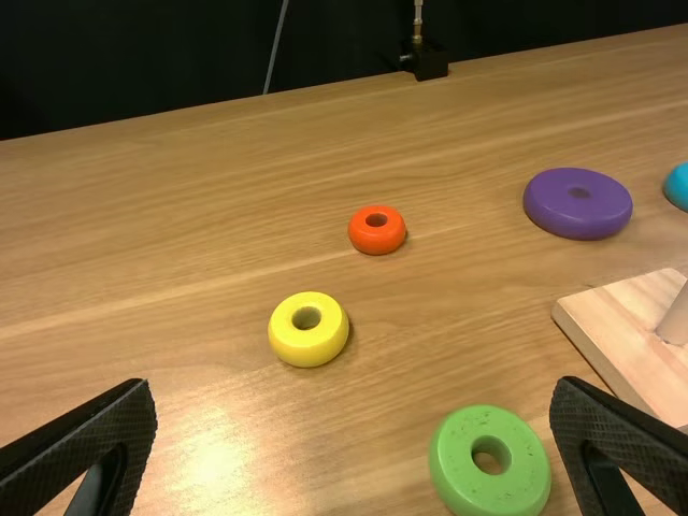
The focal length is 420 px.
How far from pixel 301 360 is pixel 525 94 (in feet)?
1.475

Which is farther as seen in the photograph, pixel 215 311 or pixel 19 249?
pixel 19 249

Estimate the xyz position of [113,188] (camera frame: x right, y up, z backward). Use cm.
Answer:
(-23.6, 6.8, -42.0)

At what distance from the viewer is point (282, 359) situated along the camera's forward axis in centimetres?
24.6

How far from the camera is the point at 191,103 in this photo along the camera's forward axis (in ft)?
2.157

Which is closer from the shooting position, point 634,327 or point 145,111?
point 634,327

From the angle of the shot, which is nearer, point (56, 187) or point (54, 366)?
point (54, 366)

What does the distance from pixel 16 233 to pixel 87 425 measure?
1.321 ft

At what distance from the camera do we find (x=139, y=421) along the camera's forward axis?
75 millimetres

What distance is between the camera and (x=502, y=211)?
13.56 inches

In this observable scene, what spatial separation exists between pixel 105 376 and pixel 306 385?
0.410 feet

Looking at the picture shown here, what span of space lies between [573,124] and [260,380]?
41.5cm

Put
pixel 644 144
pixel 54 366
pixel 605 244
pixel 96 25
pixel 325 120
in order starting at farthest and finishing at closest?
pixel 96 25, pixel 325 120, pixel 644 144, pixel 605 244, pixel 54 366

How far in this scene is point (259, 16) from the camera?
60.9 centimetres

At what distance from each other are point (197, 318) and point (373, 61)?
0.572 m

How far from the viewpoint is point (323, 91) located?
56.7cm

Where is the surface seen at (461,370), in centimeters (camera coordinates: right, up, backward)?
(6.5, -6.5, -23.9)

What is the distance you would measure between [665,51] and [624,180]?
0.375m

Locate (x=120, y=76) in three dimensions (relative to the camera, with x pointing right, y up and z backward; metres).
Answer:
(-0.333, 0.263, -0.611)

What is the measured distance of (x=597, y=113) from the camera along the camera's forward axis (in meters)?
0.462

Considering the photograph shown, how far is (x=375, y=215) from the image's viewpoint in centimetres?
32.3

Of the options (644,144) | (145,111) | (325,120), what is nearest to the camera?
(644,144)

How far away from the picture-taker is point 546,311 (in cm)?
26.6
